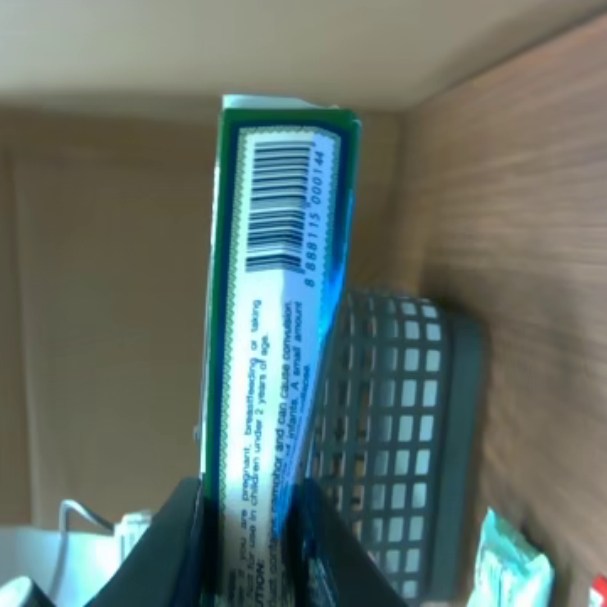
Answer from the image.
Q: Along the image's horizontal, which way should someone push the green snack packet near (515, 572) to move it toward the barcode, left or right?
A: left
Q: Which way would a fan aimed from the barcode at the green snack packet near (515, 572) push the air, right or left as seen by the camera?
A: right
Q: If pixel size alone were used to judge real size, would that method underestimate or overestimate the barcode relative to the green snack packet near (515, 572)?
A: overestimate
